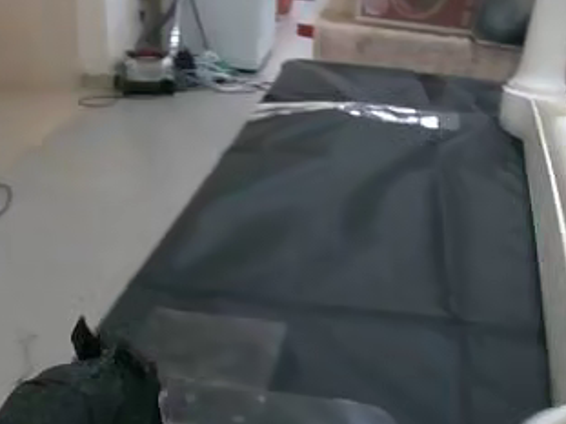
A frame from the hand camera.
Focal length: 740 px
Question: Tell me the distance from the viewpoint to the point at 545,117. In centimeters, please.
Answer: 53.1 cm

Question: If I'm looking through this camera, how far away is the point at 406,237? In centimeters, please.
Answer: 37.8 cm

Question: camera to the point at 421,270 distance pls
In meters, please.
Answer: 0.343 m

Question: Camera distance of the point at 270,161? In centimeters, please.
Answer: 47.5 cm

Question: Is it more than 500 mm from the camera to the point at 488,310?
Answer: no

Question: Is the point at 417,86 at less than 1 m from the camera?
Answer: yes

